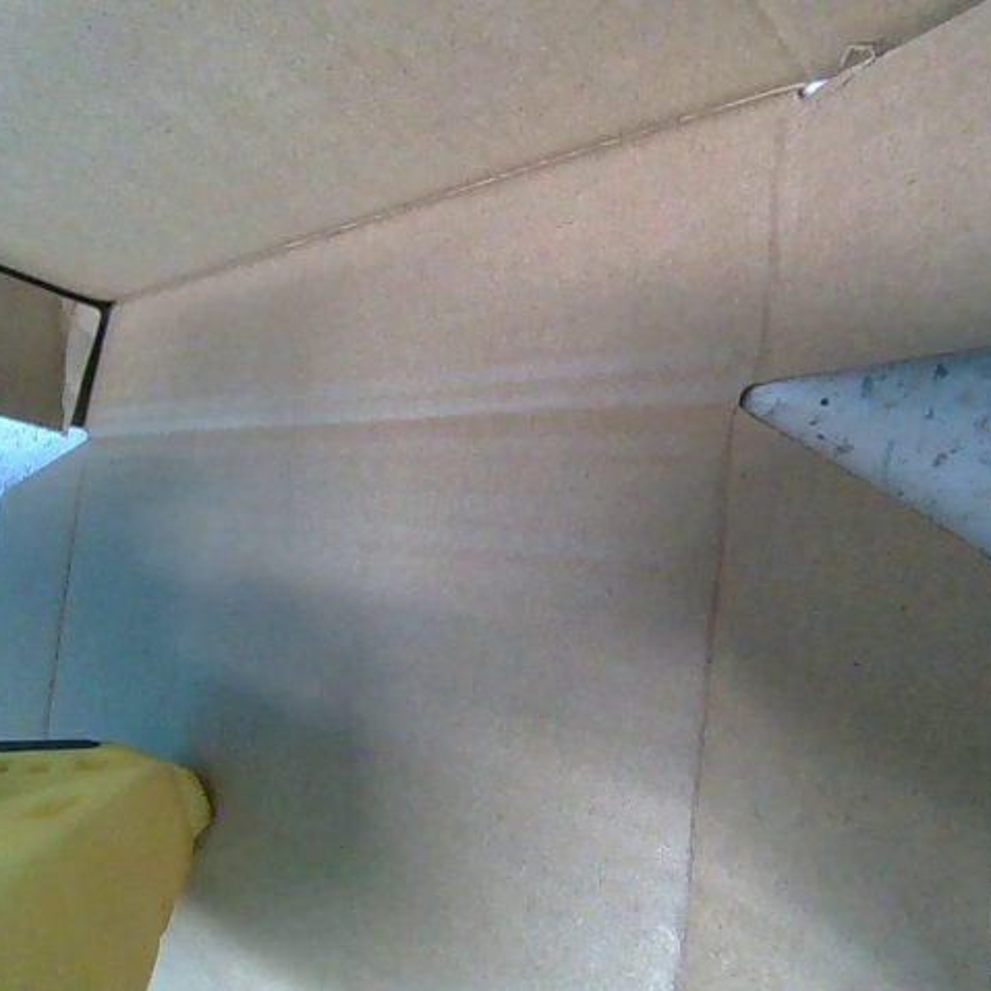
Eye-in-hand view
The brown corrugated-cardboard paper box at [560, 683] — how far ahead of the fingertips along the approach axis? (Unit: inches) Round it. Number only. 2
